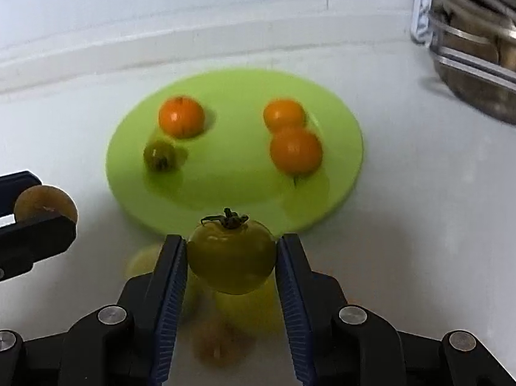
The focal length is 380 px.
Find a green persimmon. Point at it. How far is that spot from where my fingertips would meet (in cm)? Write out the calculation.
Where the fingertips would meet: at (234, 245), depth ≈ 12.9 cm
Green persimmon: at (232, 256), depth ≈ 11.2 cm
Forward = object depth − fingertip depth = 11.2 − 12.9 = -1.7 cm
Right of the fingertips ≈ -0.1 cm
Down from the fingertips ≈ -0.2 cm
Straight-line distance = √(forward² + right² + down²) = √((-1.7)² + (-0.1)² + (-0.2)²) = 1.7 cm
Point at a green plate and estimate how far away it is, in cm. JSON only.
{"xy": [226, 188], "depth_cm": 29.7}
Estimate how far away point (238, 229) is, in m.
0.116
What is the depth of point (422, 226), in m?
0.252
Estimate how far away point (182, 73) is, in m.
0.452
